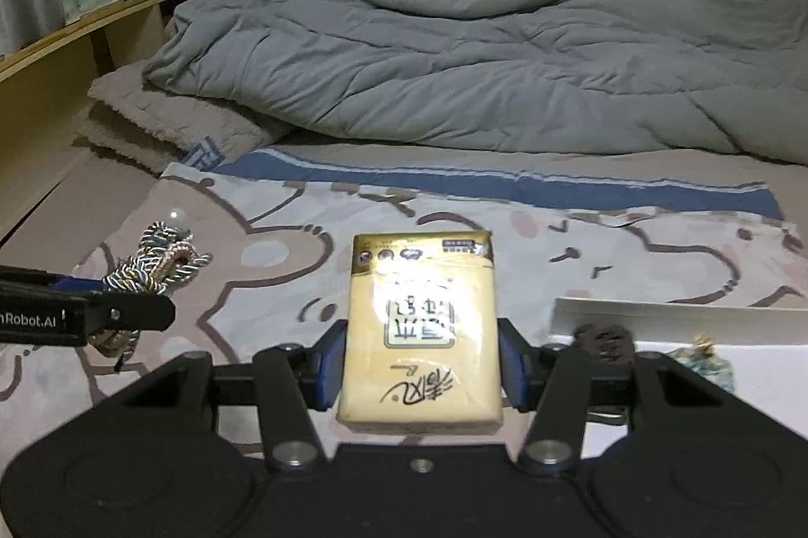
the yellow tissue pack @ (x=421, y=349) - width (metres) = 0.04
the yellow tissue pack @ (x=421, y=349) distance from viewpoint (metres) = 0.12
